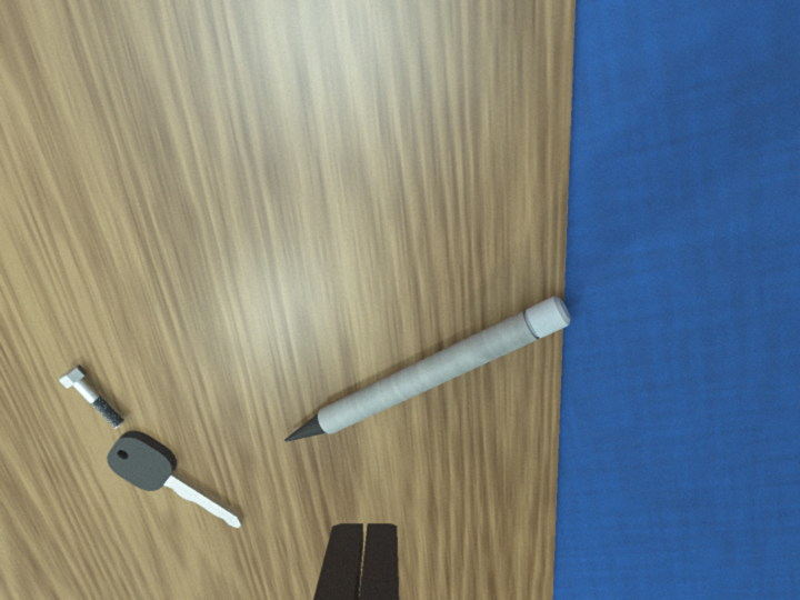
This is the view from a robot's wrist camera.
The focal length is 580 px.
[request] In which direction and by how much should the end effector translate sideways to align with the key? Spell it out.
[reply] Seven centimetres left.
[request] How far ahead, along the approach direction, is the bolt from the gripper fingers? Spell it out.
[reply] Six centimetres.
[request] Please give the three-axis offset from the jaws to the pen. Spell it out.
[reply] Two centimetres right, two centimetres up, three centimetres forward.
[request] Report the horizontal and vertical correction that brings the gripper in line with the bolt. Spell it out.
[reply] Nine centimetres left, zero centimetres up.
